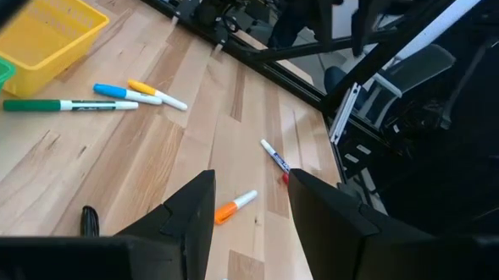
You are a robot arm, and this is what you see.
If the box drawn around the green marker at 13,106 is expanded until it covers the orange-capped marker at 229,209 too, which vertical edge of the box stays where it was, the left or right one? Left.
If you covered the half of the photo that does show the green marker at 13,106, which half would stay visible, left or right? Right.
